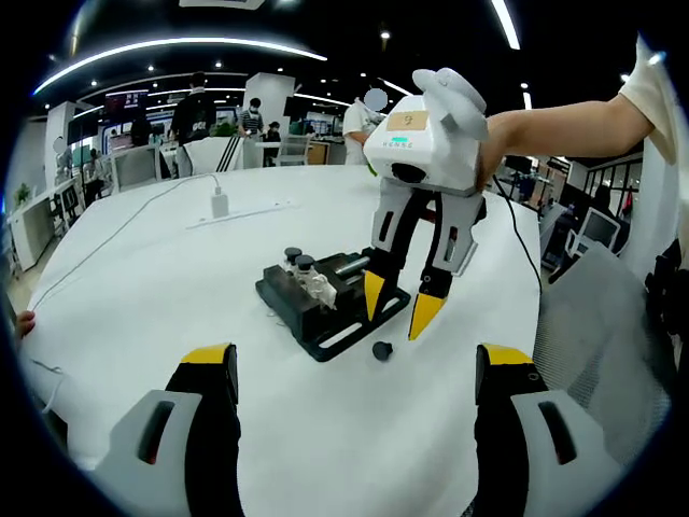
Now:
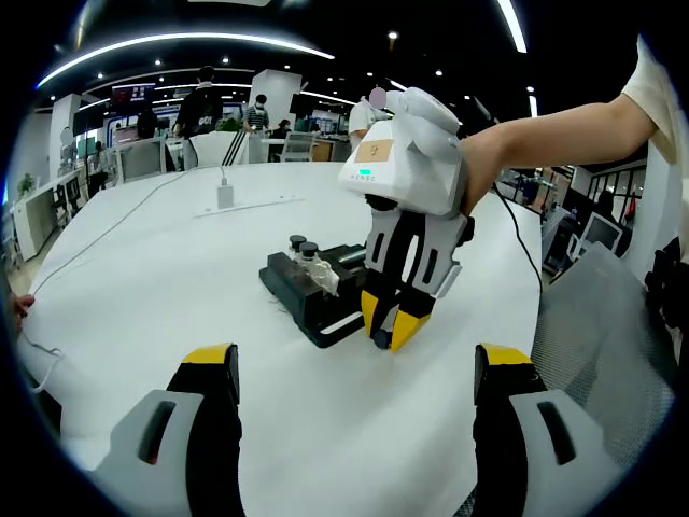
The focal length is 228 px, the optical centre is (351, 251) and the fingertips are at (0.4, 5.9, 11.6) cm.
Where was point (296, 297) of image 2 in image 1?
[294, 312]
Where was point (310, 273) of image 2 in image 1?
[307, 286]
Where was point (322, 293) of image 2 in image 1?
[319, 307]
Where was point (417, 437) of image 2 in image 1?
[418, 444]
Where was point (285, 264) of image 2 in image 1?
[281, 278]
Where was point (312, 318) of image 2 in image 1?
[311, 332]
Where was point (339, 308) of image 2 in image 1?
[338, 321]
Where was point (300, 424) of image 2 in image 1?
[301, 437]
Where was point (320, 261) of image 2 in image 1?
[316, 274]
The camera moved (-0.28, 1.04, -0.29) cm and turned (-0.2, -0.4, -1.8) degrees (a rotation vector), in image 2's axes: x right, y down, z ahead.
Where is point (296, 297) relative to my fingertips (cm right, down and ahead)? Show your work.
Match in image 1: (294, 312)
Lens distortion: too large to triangulate
Depth by eye ≈ 20.8 cm
Right of the camera ≈ -5.2 cm
Down from the camera ≈ 4.4 cm
Offset = (right, down, depth) - fingertips = (-5.2, 4.4, 20.8) - (0.4, 5.9, 11.6) = (-5.6, -1.5, 9.2) cm
Between the fingers? no
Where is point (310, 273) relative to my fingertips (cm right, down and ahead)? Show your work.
Match in image 1: (307, 286)
Lens distortion: too large to triangulate
Depth by eye ≈ 22.5 cm
Right of the camera = (x - centre x) * depth / focal length = (310 - 351) * 22.5 / 228 = -4.0 cm
Down from the camera = (y - centre y) * depth / focal length = (273 - 251) * 22.5 / 228 = 2.2 cm
Offset = (right, down, depth) - fingertips = (-4.0, 2.2, 22.5) - (0.4, 5.9, 11.6) = (-4.4, -3.7, 10.9) cm
Between the fingers? no
